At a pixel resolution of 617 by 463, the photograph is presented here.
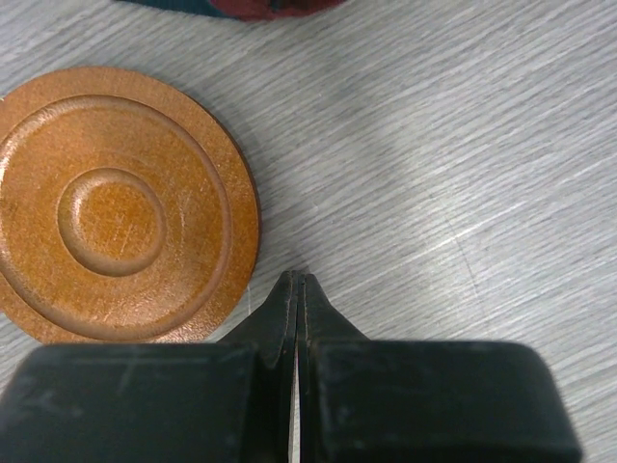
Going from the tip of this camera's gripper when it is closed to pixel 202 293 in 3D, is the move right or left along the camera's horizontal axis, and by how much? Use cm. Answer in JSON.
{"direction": "left", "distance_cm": 3.5}

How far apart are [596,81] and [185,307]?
0.563ft

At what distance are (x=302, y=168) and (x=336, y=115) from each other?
2.3cm

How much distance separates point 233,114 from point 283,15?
0.124 ft

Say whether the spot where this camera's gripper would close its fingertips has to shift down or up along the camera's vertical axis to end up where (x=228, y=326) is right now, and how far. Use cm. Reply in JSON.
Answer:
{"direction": "down", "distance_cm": 2.0}

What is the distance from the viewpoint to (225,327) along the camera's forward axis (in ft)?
0.512

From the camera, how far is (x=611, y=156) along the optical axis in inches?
5.53

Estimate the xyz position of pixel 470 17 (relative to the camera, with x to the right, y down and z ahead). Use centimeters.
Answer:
(5.9, -7.7, 13.2)

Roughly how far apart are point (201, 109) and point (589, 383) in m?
0.191

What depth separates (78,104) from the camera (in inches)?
5.03

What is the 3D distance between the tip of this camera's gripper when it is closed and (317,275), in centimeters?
0.8

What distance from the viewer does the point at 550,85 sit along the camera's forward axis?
13.6cm

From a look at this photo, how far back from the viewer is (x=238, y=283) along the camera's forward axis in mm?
141

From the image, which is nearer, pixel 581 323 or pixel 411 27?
pixel 411 27

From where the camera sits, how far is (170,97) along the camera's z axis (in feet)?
0.417

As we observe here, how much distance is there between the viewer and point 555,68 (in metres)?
0.135

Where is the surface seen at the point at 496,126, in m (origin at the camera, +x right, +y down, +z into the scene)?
(0.072, -0.040, 0.139)

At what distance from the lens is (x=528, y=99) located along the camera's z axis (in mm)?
137

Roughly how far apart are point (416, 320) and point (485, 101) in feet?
0.288

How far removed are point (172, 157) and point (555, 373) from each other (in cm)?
17.7

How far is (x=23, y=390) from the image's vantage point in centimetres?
3.3

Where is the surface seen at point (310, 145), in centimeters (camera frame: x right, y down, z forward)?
(0.3, -3.4, 14.1)

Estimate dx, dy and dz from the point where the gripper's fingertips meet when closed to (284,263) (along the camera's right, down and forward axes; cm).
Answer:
(-0.5, -0.7, 0.1)
